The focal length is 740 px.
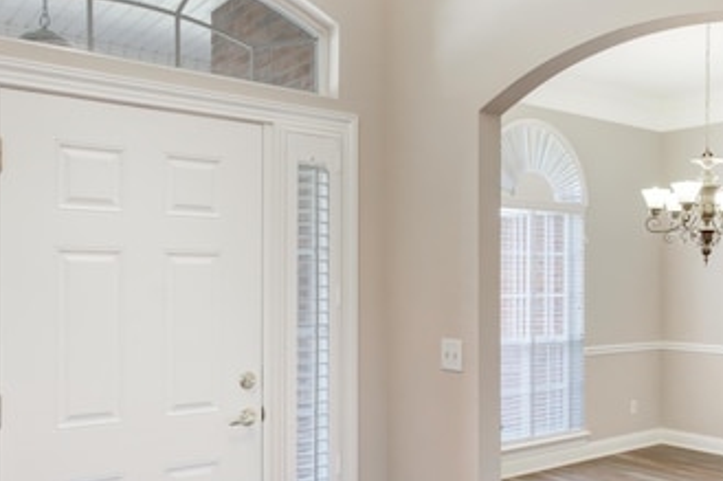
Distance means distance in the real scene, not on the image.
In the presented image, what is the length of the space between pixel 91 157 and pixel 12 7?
531 mm

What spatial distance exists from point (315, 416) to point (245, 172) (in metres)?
1.02

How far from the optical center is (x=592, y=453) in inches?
235

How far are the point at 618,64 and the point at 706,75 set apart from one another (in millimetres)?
765

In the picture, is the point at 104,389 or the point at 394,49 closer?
the point at 104,389

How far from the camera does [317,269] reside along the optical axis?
3040 mm

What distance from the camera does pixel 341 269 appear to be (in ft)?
10.1

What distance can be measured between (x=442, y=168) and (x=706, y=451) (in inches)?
180

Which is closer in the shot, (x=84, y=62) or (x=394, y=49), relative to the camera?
(x=84, y=62)

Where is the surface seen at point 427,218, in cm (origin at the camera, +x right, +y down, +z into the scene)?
(27, -9, 304)

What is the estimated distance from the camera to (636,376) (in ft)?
20.7

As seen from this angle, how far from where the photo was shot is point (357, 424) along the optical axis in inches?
122

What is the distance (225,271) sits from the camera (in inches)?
110

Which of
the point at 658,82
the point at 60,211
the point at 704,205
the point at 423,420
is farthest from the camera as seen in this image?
the point at 658,82

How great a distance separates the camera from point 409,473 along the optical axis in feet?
10.1

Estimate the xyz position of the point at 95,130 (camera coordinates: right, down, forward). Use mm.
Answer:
(-900, -368, 2573)

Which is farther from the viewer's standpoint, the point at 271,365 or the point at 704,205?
the point at 704,205

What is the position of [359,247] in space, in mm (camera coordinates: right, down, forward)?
(-7, 33, 3159)

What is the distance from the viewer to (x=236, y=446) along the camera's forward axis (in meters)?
2.80

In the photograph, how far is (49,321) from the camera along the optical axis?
2.45 meters

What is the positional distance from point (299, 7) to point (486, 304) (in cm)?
143

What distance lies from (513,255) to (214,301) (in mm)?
3310

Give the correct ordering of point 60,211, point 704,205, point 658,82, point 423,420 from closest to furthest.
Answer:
1. point 60,211
2. point 423,420
3. point 704,205
4. point 658,82
